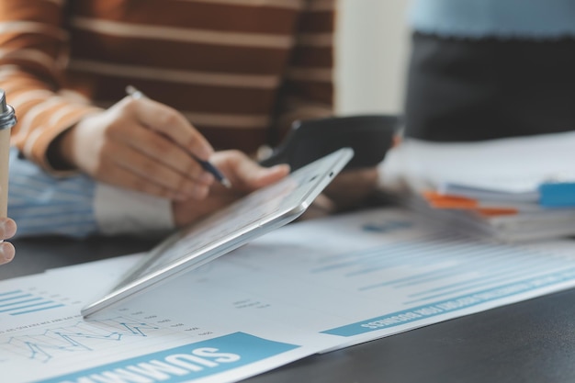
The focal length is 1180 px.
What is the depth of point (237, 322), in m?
0.831
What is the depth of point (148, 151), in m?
1.024
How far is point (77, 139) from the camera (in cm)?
106.9
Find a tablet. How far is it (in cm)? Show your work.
Pixel: (226, 229)
Edges: (81, 311), (353, 153)
Size in pixels = √((353 - 81)² + (311 - 153)²) = 315 px
Real size ≈ 23.0 cm
Distance from the camera = focal length · real size / size in pixels = 1180 · 23.0 / 315 = 86.2 cm
